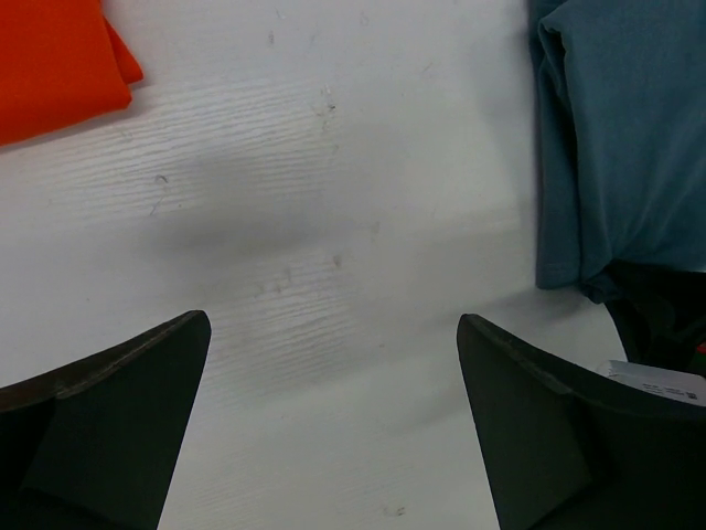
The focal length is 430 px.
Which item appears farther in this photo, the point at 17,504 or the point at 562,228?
the point at 562,228

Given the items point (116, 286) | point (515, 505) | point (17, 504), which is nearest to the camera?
point (17, 504)

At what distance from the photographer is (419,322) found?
0.277 metres

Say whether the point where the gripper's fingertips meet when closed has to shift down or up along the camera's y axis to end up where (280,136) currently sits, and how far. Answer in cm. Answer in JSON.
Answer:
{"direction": "up", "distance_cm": 8.9}

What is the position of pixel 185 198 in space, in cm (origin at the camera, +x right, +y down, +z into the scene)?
(-8.4, -3.8, 22.2)

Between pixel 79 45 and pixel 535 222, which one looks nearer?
pixel 79 45

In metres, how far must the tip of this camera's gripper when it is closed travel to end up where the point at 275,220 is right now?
0.105

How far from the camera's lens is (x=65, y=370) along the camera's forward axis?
92 mm

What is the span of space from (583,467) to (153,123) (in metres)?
0.221

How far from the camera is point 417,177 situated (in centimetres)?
25.5

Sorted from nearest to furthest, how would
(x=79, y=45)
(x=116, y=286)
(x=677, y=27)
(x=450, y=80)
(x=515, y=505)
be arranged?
(x=515, y=505) < (x=79, y=45) < (x=116, y=286) < (x=450, y=80) < (x=677, y=27)

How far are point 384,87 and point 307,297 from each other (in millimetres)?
126

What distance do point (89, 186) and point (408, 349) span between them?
202 millimetres

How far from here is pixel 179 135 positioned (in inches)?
8.47

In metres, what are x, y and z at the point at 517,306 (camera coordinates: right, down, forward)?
(0.117, 0.024, 0.296)

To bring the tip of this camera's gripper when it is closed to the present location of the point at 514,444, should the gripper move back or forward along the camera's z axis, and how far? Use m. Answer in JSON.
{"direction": "back", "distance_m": 0.050}

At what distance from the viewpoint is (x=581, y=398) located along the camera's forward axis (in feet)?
0.243

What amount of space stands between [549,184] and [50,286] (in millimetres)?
290

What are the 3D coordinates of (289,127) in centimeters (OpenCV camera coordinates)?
(-3.1, -7.7, 22.9)

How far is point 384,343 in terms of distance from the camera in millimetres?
273

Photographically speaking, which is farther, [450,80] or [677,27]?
[677,27]

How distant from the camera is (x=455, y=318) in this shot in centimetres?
28.4

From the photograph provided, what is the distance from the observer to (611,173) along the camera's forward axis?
10.52 inches

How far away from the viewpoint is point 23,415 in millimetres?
66

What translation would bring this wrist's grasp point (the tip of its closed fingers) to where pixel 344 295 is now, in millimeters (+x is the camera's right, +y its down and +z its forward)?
(3, -3, 109)

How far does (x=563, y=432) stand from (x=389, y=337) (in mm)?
197

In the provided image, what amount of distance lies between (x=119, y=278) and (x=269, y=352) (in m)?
0.090
